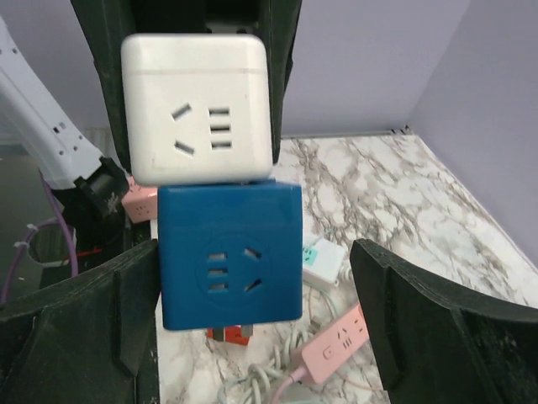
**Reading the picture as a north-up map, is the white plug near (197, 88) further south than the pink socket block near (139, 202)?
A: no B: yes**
A: no

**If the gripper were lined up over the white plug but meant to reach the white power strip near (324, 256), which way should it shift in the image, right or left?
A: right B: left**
A: right

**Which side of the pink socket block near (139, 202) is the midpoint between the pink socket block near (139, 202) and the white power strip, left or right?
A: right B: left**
A: right

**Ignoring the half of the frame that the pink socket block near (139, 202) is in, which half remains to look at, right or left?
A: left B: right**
B: right

